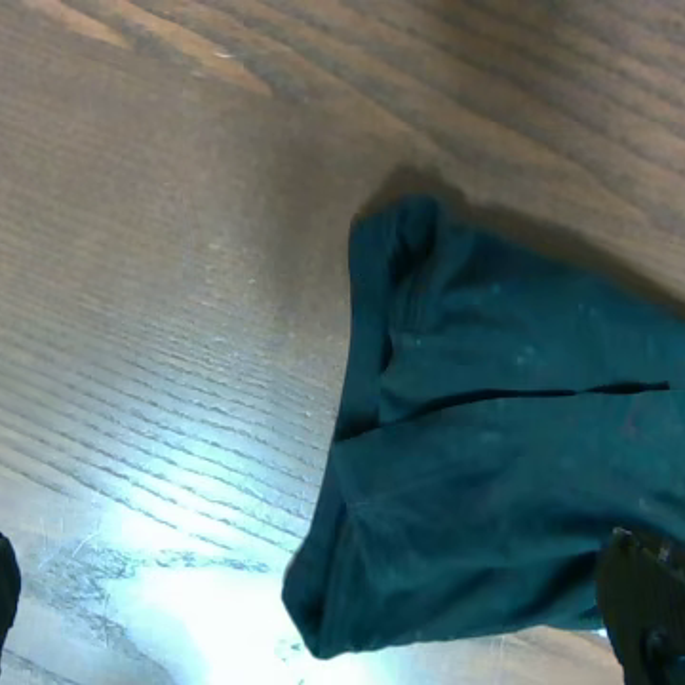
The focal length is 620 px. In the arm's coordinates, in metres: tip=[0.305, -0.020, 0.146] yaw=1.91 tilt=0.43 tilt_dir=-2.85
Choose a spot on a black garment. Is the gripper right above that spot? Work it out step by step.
Black garment: pixel (556, 417)
Where the gripper would land: (299, 417)
Gap right in the image ~ 0.103 m
Gap up in the image ~ 0.002 m
Image right, in the arm's axes = (cos(yaw), sin(yaw)) = (cos(1.91), sin(1.91)) = (-0.333, 0.943)
Image up, in the arm's axes = (-sin(yaw), cos(yaw)) = (-0.943, -0.333)
Move = gap right * image right + gap up * image up = 0.103 * (-0.333, 0.943) + 0.002 * (-0.943, -0.333) = (-0.036, 0.096) m
New position = tip + move = (0.305, -0.020) + (-0.036, 0.096) = (0.269, 0.076) m
Length of the move = sqrt((-0.036)**2 + 0.096**2) = 0.103 m
Lined up (within 0.02 m)? 0.103 >= 0.02, so no
